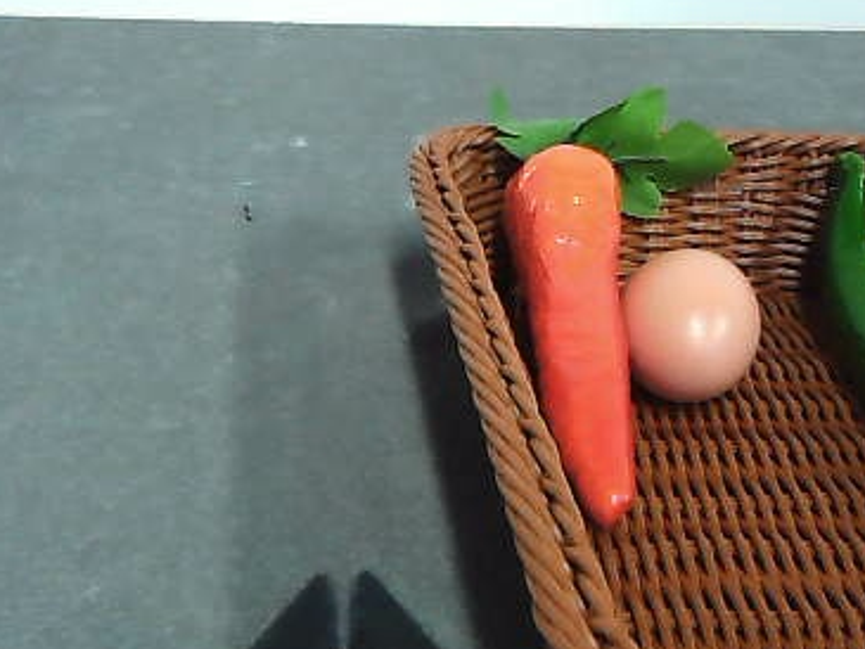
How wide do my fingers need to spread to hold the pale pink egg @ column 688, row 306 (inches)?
1.6in
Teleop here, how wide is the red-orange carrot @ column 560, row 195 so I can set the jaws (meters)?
0.028m
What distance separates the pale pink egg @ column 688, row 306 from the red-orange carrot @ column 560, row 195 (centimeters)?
5.5cm
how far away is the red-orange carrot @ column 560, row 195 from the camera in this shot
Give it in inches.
13.8in
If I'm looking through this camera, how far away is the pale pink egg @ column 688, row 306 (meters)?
0.330m
